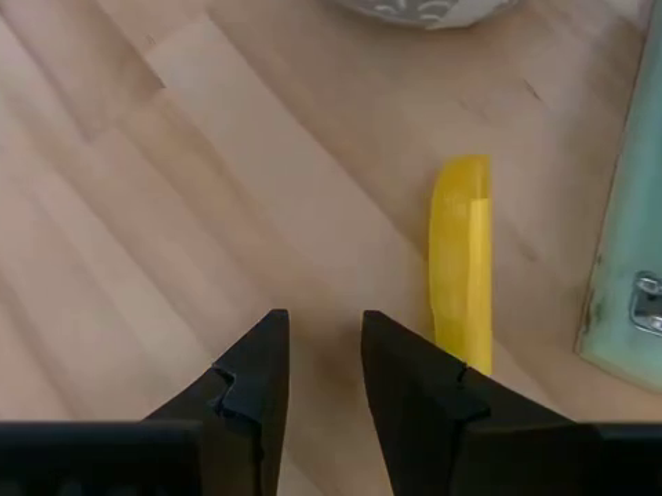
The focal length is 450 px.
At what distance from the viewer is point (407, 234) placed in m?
0.117

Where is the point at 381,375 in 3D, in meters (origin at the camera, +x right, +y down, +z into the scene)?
(0.010, 0.026, 0.091)

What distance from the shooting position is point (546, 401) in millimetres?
112

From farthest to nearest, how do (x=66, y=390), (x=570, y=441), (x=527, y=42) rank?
(x=527, y=42), (x=66, y=390), (x=570, y=441)

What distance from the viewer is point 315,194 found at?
0.118 metres

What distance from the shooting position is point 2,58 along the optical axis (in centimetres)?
11.9

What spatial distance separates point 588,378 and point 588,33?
94 millimetres

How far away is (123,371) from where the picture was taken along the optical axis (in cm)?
10.6

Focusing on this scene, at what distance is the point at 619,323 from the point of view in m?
0.109

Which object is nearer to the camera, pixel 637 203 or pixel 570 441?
pixel 570 441

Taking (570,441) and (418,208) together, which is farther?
(418,208)

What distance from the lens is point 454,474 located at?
64 millimetres

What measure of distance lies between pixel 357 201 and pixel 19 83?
0.329ft

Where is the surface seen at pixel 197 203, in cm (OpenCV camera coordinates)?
(-3.5, -1.2, 11.5)

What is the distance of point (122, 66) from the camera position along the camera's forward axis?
0.121 m

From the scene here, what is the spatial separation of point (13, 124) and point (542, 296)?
14.7cm

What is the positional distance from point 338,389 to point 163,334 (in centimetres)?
4.5

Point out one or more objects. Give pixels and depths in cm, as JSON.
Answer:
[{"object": "yellow stick", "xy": [459, 262], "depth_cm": 10.7}]
